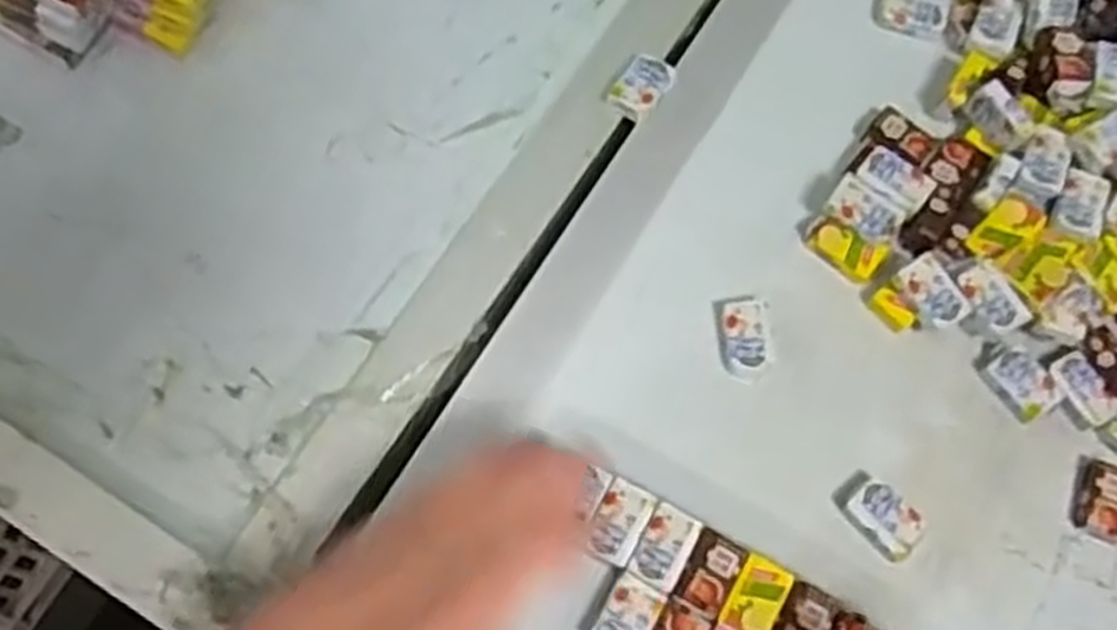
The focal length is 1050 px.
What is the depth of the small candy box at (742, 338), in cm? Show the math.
Opposite edges: (737, 296), (749, 381)
True size ~ 3.0 cm
Size in the image = sqrt((749 - 737)**2 + (381 - 296)**2) = 86 px
Distance = focal length * true size / size in the image = 1050 * 3.0 / 86 = 36.6 cm
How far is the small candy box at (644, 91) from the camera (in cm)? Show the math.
Opposite edges: (662, 59), (622, 110)
True size ~ 2.5 cm
Size in the image = sqrt((662 - 622)**2 + (110 - 59)**2) = 65 px
Distance = focal length * true size / size in the image = 1050 * 2.5 / 65 = 40.4 cm
